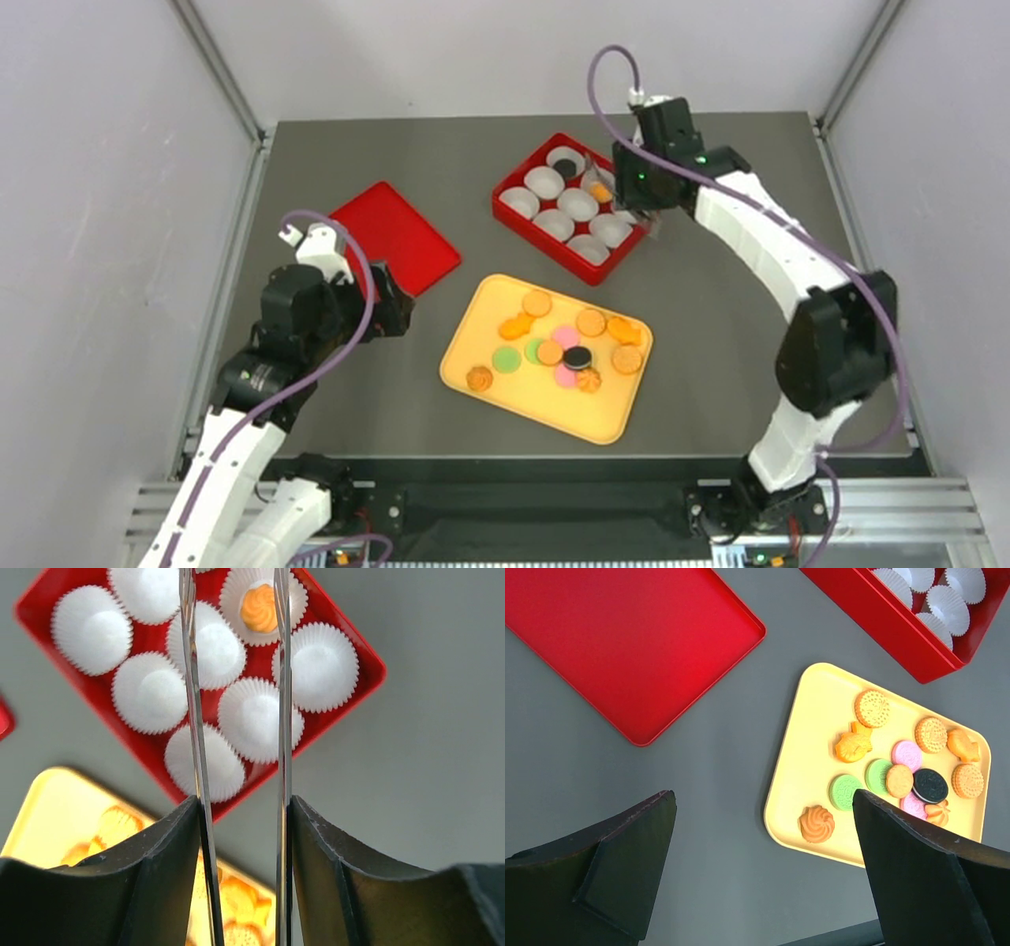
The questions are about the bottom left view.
Prompt: What's the grasp width for the orange swirl cookie seen at (260, 607)? Reply in plain English.
Response: Looks like 1.2 inches.

Prompt: What's the camera's distance to the orange swirl cookie seen at (260, 607)? Reply in plain English.
Response: Looks like 10.5 inches.

